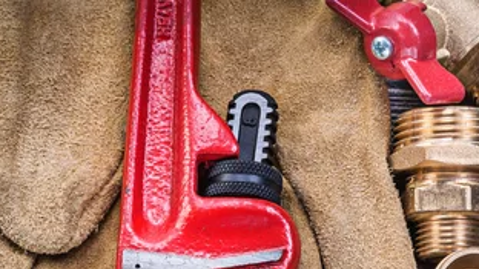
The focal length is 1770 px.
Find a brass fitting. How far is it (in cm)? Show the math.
Location: (450, 174)
Opposite edges: (445, 255), (453, 106)
Apparent size = √((453 - 445)² + (255 - 106)²) = 149 px
Actual size ≈ 4.3 cm
Depth = focal length × actual size / apparent size = 1770 × 4.3 / 149 = 51.1 cm
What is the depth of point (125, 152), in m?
0.512
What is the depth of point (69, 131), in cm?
51.9
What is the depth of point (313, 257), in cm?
50.9
